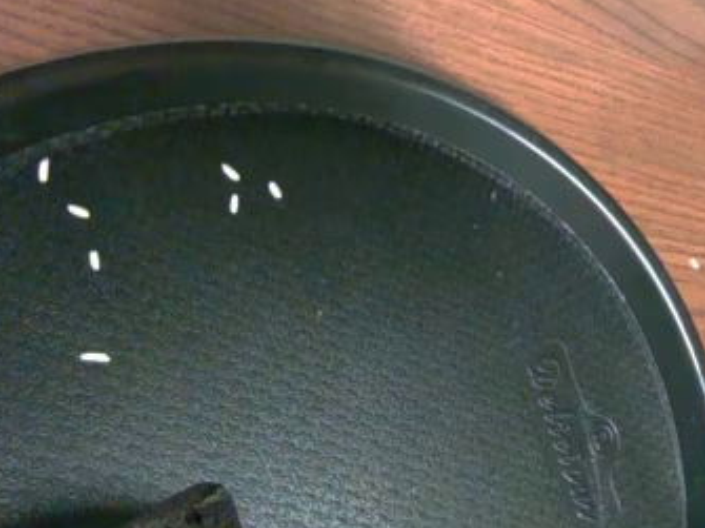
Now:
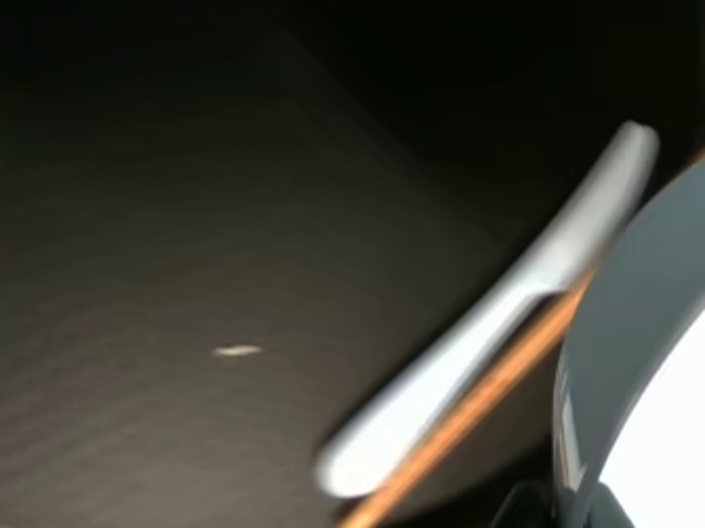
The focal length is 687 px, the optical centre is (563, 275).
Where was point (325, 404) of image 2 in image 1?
out of view
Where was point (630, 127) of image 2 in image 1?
out of view
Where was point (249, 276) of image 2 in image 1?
out of view
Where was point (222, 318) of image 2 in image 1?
out of view
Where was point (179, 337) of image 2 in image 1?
out of view
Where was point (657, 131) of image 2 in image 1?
out of view
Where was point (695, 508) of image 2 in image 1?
out of view
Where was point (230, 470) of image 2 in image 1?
out of view
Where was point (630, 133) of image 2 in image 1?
out of view
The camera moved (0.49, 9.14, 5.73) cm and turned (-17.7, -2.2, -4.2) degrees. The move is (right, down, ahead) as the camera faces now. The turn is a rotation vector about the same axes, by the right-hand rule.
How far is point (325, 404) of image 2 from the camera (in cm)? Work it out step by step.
In image 1: out of view, so can't triangulate
Estimated depth ~ 21.7 cm
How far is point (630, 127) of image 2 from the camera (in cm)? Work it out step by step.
In image 1: out of view, so can't triangulate
Estimated depth ~ 26.7 cm
